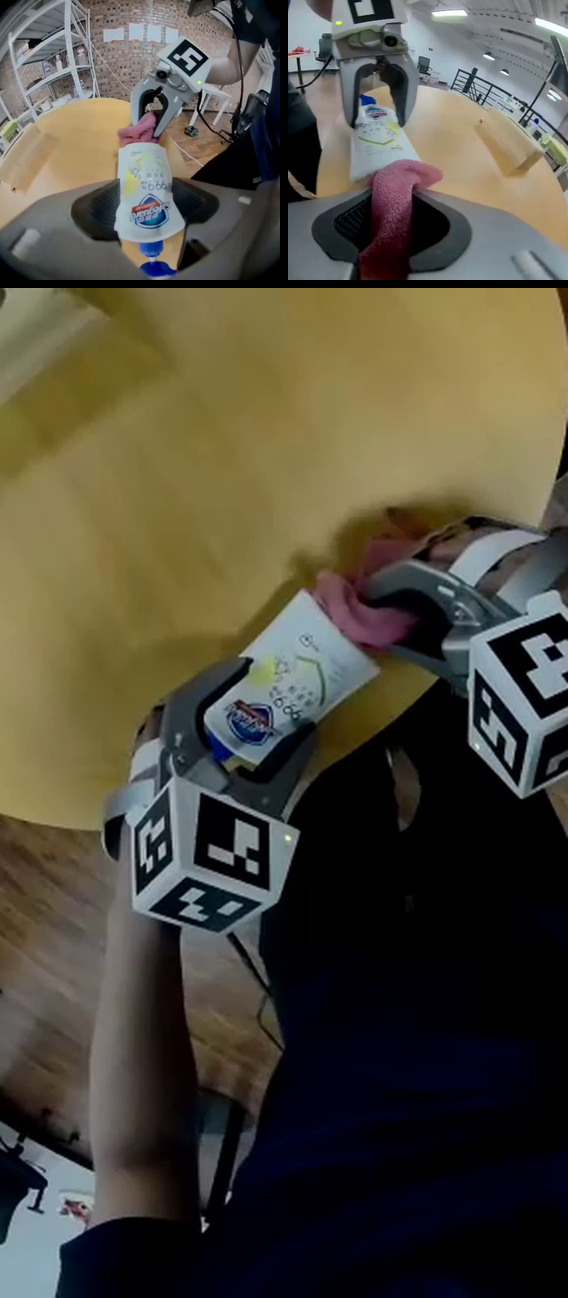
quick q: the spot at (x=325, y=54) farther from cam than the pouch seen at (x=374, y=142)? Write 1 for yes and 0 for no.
1
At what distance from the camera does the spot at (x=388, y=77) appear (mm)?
149
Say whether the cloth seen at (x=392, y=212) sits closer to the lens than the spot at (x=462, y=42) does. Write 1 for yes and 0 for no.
1
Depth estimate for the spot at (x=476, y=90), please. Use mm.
3629
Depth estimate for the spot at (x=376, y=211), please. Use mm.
75
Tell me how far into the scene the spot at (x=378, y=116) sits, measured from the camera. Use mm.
163
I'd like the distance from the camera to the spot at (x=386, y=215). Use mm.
72
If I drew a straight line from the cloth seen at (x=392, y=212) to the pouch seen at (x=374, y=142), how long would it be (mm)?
89
